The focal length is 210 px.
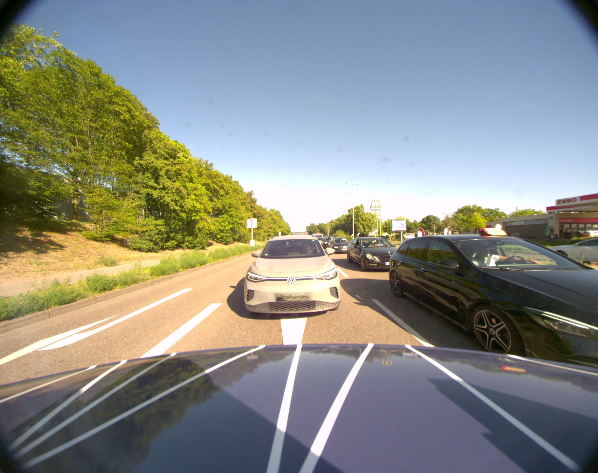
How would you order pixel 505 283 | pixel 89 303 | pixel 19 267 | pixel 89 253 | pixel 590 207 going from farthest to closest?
pixel 590 207 > pixel 89 253 > pixel 19 267 > pixel 89 303 > pixel 505 283

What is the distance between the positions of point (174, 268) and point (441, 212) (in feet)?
144

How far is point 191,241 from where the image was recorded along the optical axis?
19.6 m

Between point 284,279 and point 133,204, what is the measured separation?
723 inches

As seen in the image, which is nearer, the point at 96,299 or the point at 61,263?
the point at 96,299

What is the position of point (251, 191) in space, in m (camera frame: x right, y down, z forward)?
(-10.57, -10.29, 45.67)

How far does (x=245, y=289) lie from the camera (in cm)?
386

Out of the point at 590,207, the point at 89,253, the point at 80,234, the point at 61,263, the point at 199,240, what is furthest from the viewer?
the point at 590,207

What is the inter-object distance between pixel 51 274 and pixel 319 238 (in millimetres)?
29464

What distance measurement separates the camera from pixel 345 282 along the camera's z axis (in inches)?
298

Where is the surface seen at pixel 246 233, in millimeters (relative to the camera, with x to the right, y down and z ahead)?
(-9915, -1017, 38945)

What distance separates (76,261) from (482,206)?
273 ft

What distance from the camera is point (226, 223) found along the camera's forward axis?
28481mm

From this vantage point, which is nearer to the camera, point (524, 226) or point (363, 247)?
point (363, 247)

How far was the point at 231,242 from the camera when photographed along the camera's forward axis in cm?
3431

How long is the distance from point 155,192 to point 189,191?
255cm

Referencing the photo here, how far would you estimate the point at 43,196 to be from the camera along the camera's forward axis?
403 inches

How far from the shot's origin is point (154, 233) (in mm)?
14562

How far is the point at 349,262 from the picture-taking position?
38.5 feet

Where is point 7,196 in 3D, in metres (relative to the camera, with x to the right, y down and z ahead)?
(-12.97, -1.89, 9.33)

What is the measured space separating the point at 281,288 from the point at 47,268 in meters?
11.5

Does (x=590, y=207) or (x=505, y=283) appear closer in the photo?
(x=505, y=283)

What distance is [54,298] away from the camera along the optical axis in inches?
192
